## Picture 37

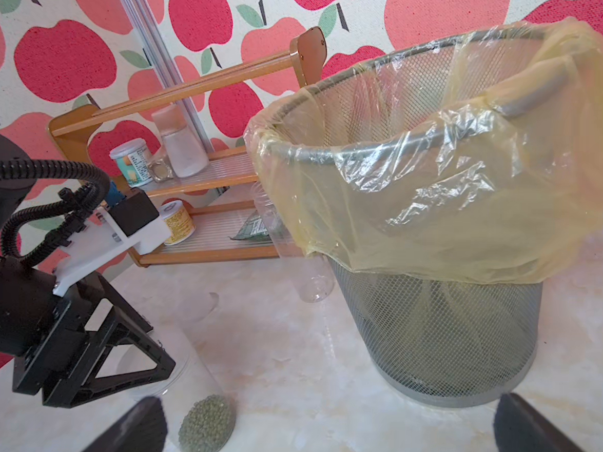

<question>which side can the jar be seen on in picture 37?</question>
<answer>left</answer>
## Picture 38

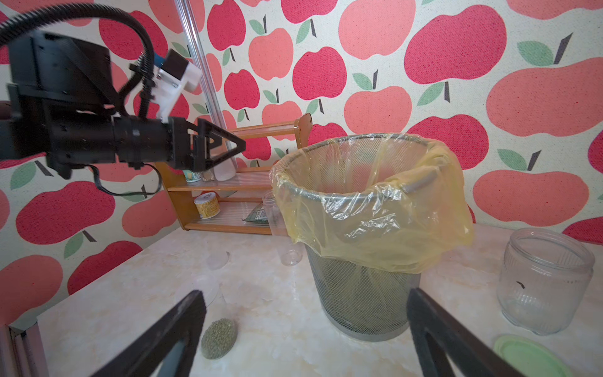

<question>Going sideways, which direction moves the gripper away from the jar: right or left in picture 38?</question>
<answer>left</answer>
